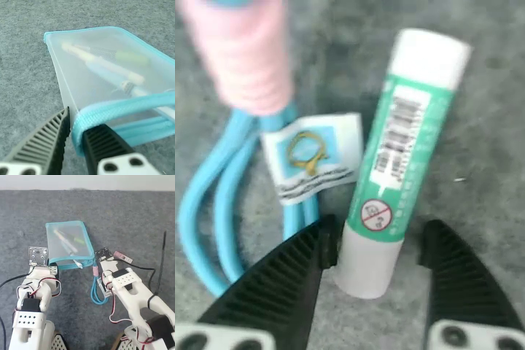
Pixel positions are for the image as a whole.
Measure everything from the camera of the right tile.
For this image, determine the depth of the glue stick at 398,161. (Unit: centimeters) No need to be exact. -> about 10 cm
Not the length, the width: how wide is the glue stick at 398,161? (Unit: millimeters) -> about 20 mm
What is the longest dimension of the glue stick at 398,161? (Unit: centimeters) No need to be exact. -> about 9 cm
